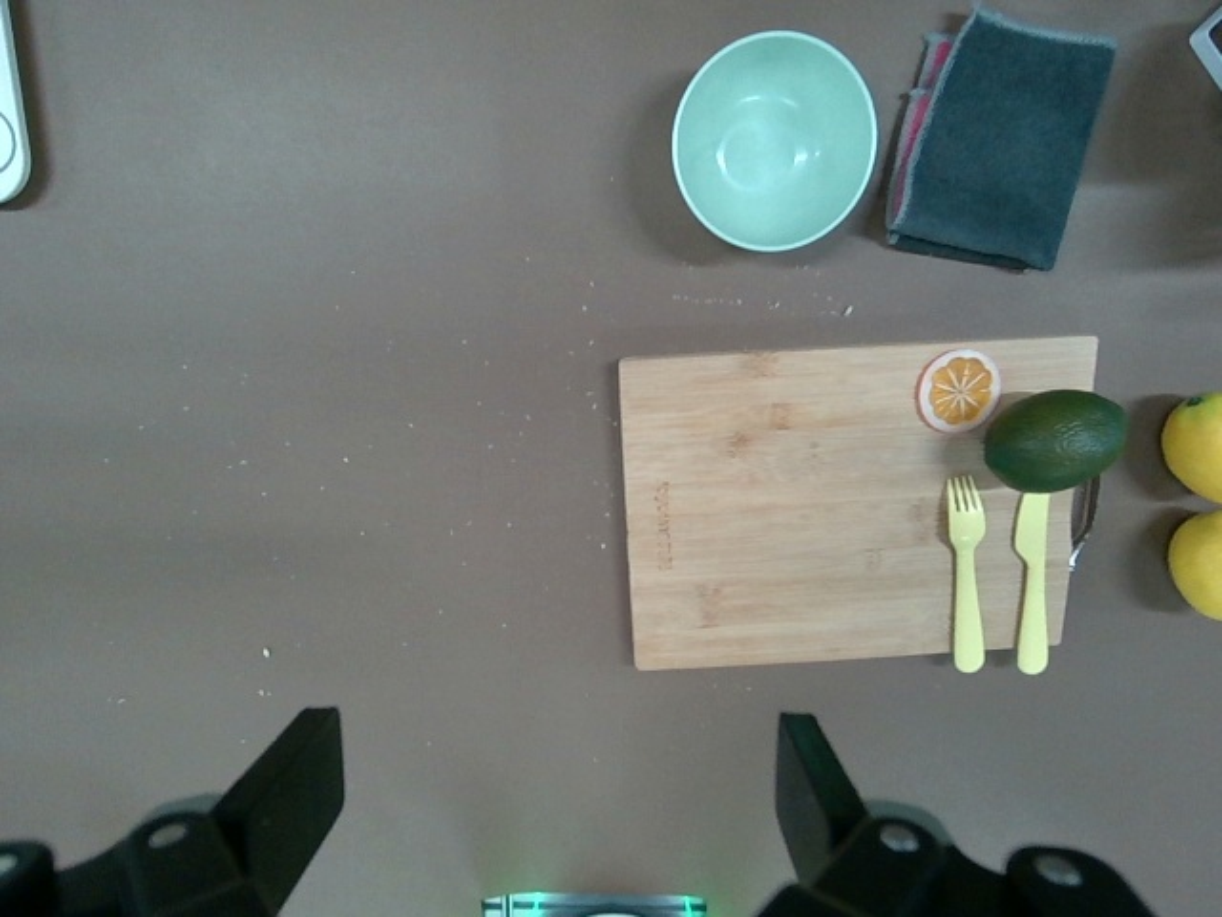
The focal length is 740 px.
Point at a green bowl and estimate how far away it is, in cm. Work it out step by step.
Position in the image: (774, 144)
Opposite edges: (673, 141), (875, 141)
Span in the image = 875 - 673 = 202 px
Actual span: about 11.8 cm
Depth = focal length * actual span / span in the image = 740 * 11.8 / 202 = 43.2 cm
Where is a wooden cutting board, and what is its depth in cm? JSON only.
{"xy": [787, 472], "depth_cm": 52.0}
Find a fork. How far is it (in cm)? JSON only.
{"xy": [965, 511], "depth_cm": 51.8}
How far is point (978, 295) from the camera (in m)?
0.503
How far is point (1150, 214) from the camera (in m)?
0.489
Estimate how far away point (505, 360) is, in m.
0.512
